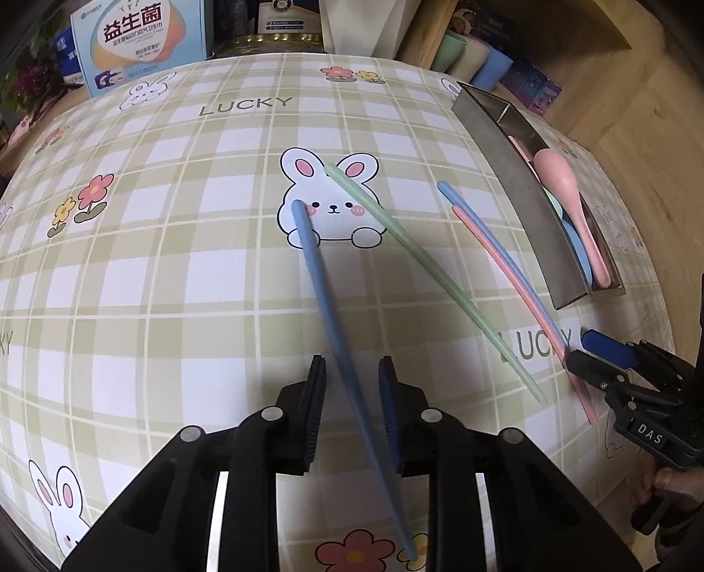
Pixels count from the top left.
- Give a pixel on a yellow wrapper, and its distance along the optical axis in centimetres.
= yellow wrapper not found
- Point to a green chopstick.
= (433, 269)
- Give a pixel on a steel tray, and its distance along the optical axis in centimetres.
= (522, 193), 20.1 cm
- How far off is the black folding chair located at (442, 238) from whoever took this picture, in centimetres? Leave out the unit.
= not in this picture
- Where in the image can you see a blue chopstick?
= (334, 335)
